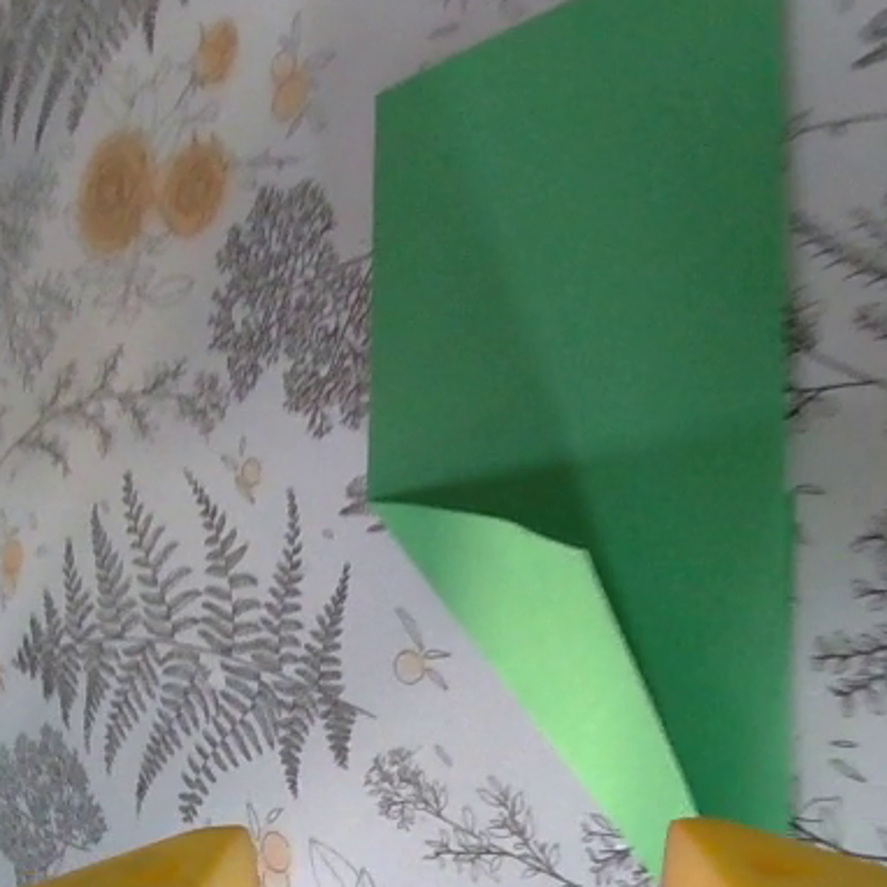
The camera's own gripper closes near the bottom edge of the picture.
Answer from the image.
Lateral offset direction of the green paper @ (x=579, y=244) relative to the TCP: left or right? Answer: Right.
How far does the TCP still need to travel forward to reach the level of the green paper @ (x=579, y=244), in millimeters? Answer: 128 mm.
